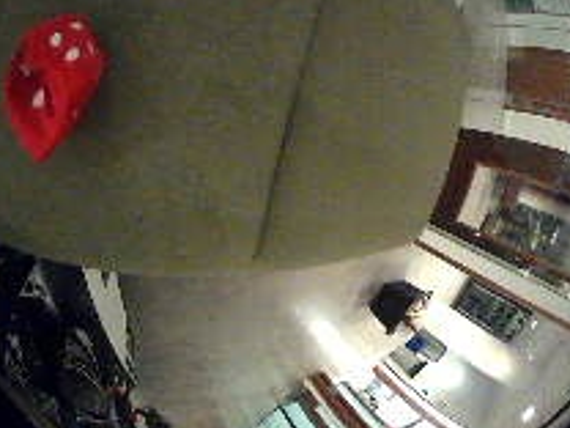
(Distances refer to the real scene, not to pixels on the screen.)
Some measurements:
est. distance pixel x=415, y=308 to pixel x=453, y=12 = 1.82 m
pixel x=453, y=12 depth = 0.25 m
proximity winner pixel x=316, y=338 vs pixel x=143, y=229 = Pixel x=143, y=229
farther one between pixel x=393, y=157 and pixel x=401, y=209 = Pixel x=401, y=209
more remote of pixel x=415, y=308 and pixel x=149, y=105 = Pixel x=415, y=308
